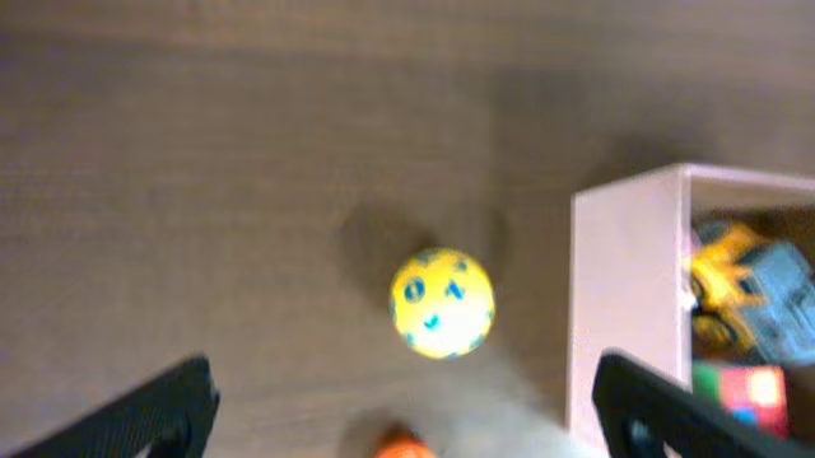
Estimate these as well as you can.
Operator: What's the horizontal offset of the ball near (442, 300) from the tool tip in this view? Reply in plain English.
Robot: Compared with the fingertips, the ball near (442, 300) sits off to the side by 2.0 centimeters right.
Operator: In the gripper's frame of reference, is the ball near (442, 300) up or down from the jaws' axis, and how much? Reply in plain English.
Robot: The up/down move of the end effector in its own frame that lines it up with the ball near (442, 300) is 6.9 centimeters down.
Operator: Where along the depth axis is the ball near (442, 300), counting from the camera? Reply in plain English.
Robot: Looking through the camera, the ball near (442, 300) is about 23.8 centimeters away.
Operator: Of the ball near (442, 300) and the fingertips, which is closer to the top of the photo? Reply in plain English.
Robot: The ball near (442, 300) is nearer the top of the photo than the fingertips.
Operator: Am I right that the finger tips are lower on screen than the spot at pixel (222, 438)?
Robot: No.
